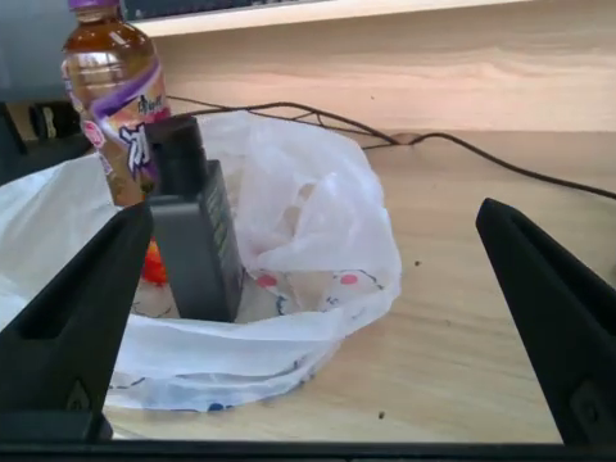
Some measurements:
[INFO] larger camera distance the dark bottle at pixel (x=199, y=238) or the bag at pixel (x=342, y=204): bag
